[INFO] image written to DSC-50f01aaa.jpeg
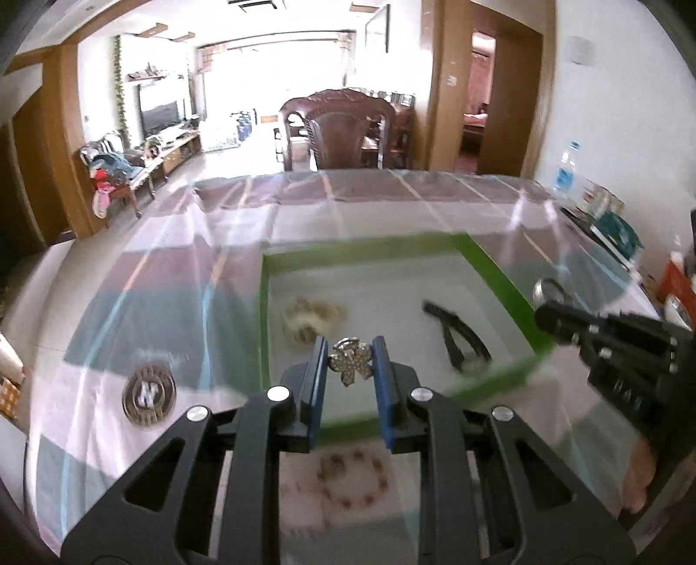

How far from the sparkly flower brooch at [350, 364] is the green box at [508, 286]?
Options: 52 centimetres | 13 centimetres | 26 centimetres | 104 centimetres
26 centimetres
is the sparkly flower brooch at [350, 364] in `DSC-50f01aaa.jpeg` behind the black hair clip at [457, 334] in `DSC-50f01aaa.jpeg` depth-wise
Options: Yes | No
No
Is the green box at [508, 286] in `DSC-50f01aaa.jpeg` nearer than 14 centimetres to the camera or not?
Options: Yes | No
No
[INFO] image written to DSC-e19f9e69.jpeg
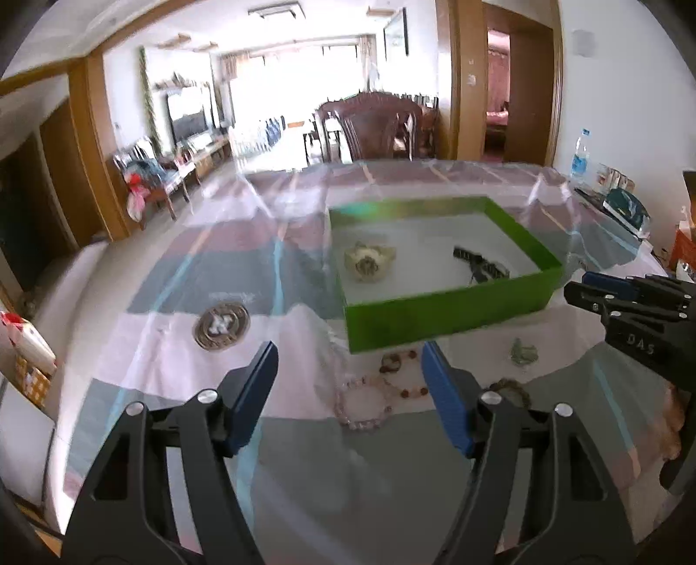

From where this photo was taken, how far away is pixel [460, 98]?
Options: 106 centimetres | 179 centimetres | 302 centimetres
179 centimetres
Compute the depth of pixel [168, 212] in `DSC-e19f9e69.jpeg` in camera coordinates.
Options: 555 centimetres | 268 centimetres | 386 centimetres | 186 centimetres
268 centimetres
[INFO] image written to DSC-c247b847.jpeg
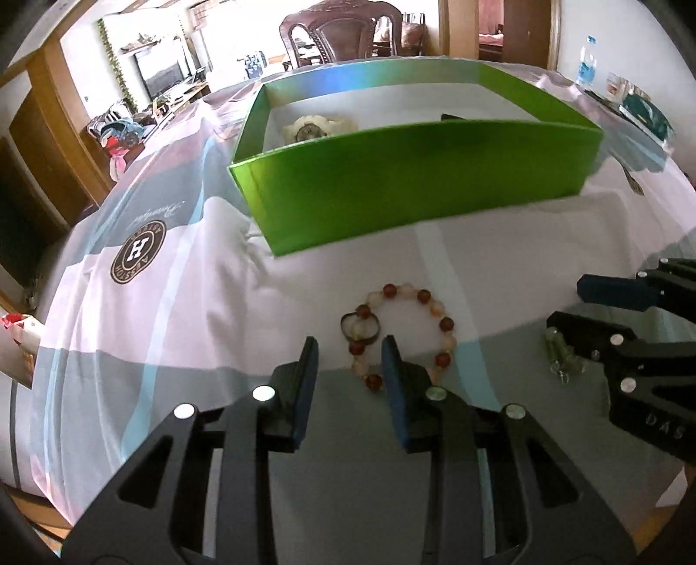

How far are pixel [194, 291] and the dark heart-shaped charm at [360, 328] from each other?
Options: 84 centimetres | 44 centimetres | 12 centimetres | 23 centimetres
12 centimetres
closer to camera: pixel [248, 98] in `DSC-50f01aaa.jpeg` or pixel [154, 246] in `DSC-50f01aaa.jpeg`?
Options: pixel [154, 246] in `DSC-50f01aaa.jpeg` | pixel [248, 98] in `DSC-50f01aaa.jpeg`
pixel [154, 246] in `DSC-50f01aaa.jpeg`
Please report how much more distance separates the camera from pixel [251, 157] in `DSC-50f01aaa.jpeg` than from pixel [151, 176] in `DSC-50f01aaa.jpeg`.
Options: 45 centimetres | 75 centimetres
75 centimetres
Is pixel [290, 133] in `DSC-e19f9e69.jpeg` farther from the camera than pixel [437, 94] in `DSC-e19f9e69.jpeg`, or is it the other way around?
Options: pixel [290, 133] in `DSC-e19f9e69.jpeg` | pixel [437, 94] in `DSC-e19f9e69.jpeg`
pixel [290, 133] in `DSC-e19f9e69.jpeg`
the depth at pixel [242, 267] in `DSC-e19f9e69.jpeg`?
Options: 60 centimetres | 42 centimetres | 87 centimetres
42 centimetres
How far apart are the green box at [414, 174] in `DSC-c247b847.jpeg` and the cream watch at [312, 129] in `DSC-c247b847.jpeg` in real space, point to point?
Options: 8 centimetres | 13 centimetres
13 centimetres
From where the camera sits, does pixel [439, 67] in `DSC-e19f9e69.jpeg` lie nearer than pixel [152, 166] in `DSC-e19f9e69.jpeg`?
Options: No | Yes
Yes
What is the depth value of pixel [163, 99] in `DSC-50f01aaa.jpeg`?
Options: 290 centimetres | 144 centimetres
290 centimetres
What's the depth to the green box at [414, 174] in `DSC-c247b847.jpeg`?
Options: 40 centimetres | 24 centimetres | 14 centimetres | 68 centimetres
14 centimetres
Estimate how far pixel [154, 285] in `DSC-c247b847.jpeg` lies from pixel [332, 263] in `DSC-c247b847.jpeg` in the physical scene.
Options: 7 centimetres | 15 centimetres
15 centimetres
